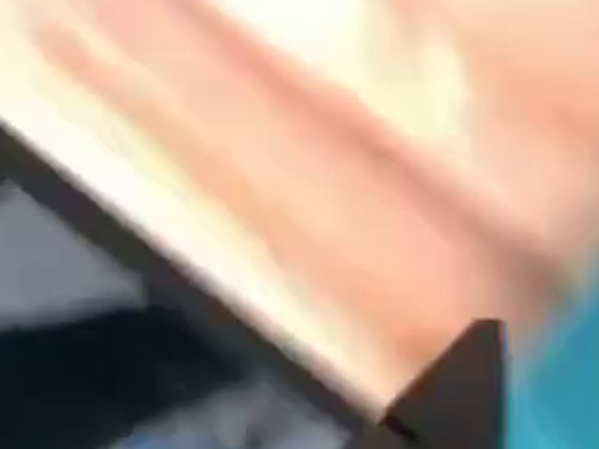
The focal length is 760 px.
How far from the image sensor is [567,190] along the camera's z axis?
0.749ft

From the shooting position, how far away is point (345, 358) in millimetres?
294

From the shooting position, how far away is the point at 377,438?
69 mm

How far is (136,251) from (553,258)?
16.8 centimetres

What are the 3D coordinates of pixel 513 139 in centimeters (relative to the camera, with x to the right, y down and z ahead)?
(6.7, -2.7, 23.2)

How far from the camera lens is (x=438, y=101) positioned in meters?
0.24

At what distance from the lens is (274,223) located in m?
0.29

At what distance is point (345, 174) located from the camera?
10.49 inches

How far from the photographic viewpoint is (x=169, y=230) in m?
0.31

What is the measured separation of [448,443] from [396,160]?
0.19m

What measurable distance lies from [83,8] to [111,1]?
13mm

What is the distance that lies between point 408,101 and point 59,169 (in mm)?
152

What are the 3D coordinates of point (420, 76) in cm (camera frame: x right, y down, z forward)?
(3.8, -4.7, 24.0)

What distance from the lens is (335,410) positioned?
302mm

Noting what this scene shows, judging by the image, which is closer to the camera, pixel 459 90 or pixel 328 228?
pixel 459 90

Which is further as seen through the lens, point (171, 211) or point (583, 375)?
point (171, 211)

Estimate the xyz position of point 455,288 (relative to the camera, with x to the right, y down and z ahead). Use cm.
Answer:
(5.4, 2.2, 26.0)

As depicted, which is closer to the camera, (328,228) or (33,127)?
(328,228)

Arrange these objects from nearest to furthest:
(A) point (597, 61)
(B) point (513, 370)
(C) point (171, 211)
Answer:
(A) point (597, 61), (B) point (513, 370), (C) point (171, 211)

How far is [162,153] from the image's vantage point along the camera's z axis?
0.30m

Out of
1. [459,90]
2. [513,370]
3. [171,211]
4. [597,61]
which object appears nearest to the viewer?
[597,61]

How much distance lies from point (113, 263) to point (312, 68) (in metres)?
0.13

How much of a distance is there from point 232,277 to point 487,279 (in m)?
0.10
